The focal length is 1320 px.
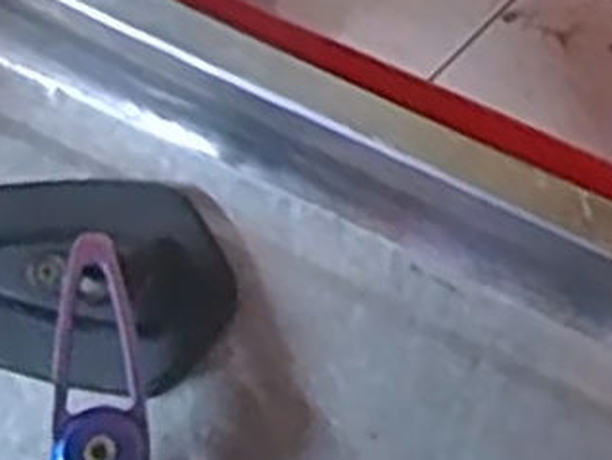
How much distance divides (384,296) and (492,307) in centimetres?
3.0

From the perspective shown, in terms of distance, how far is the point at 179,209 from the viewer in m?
0.372

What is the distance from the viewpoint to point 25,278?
35.8 cm

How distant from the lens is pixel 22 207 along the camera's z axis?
14.55 inches

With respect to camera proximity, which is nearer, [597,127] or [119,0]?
[119,0]

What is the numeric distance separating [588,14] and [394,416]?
1.694 ft

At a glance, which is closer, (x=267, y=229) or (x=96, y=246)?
(x=96, y=246)

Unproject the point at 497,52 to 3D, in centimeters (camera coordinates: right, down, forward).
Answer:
(12.0, -11.1, 81.8)

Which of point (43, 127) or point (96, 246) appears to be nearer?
point (96, 246)

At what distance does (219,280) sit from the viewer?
14.69 inches

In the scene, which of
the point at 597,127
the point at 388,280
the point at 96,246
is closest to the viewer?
the point at 96,246

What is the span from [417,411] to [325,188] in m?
0.066

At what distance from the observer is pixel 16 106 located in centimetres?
38.4

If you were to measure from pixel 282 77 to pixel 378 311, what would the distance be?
0.241ft

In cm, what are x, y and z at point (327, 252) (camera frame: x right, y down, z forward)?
(0.6, 0.6, 37.2)

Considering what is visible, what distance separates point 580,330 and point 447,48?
483mm

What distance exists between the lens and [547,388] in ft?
1.180

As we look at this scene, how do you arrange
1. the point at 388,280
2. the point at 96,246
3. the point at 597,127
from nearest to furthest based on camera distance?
1. the point at 96,246
2. the point at 388,280
3. the point at 597,127

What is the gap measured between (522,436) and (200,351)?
0.301ft

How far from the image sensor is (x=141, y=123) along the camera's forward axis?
0.383m

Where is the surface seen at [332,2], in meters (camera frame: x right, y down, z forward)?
(0.017, -0.145, 0.835)

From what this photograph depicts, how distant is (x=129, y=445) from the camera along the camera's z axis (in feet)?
1.041

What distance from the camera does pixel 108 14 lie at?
34.6cm
